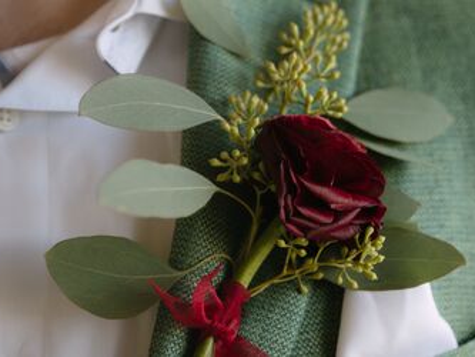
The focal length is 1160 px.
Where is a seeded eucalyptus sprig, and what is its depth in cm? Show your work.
Location: (328, 259)
Opposite edges: (251, 289), (381, 249)
Size in pixels = √((381 − 251)² + (289 − 249)²) = 136 px
True size ≈ 4.6 cm
Depth = focal length × true size ÷ size in pixels = 1160 × 4.6 ÷ 136 = 39.2 cm
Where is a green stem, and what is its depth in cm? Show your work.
Location: (258, 253)
Opposite edges: (240, 283), (278, 219)
Size in pixels = √((278 − 240)² + (283 − 219)²) = 74 px
True size ≈ 2.6 cm
Depth = focal length × true size ÷ size in pixels = 1160 × 2.6 ÷ 74 = 40.8 cm
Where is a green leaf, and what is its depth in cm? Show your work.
Location: (407, 262)
Opposite edges: (324, 277), (457, 250)
Size in pixels = √((457 − 324)² + (277 − 250)²) = 136 px
True size ≈ 4.6 cm
Depth = focal length × true size ÷ size in pixels = 1160 × 4.6 ÷ 136 = 39.2 cm
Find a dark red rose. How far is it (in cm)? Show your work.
Location: (321, 177)
Opposite edges: (270, 120), (375, 227)
Size in pixels = √((375 − 270)² + (227 − 120)²) = 150 px
True size ≈ 4.9 cm
Depth = focal length × true size ÷ size in pixels = 1160 × 4.9 ÷ 150 = 37.9 cm
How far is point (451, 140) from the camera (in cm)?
45.3
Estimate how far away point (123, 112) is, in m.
0.376
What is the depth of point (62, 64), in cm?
42.2
